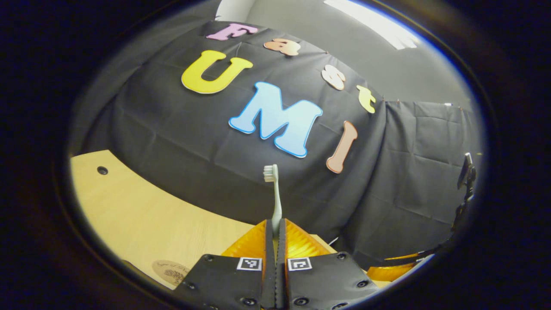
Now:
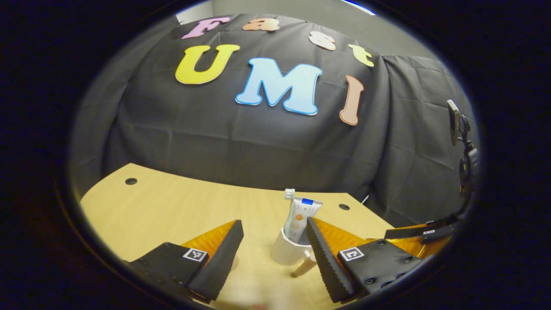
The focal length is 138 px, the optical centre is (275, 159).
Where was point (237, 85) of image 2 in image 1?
[235, 106]
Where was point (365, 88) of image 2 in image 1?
[359, 136]
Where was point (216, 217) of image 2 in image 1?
[177, 240]
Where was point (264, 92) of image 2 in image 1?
[259, 122]
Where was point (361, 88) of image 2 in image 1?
[355, 136]
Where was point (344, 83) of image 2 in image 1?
[340, 129]
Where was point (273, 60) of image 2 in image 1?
[278, 88]
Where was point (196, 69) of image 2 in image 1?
[203, 76]
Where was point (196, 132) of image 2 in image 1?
[180, 144]
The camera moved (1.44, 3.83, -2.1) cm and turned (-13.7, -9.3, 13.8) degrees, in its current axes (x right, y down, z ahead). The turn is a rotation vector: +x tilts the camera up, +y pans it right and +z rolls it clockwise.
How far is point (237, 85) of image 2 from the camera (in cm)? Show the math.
Same point in image 1: (235, 106)
Lens distortion: too large to triangulate
Depth ~ 59.6 cm
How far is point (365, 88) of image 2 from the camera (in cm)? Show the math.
Same point in image 1: (359, 136)
Lens distortion: too large to triangulate
Depth ~ 70.5 cm
